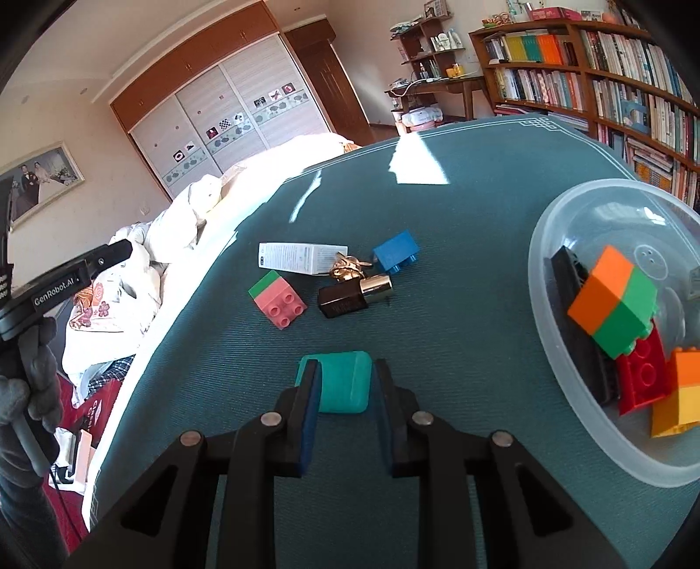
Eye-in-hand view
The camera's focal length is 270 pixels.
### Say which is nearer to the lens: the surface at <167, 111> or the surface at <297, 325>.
The surface at <297, 325>

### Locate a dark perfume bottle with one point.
<352, 295>

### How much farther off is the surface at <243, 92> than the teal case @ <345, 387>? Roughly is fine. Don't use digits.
Two hundred eighteen centimetres

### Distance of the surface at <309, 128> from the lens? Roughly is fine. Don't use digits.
Two hundred eighty-one centimetres

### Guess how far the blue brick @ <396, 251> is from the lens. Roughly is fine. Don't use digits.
Nineteen centimetres

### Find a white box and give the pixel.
<297, 258>

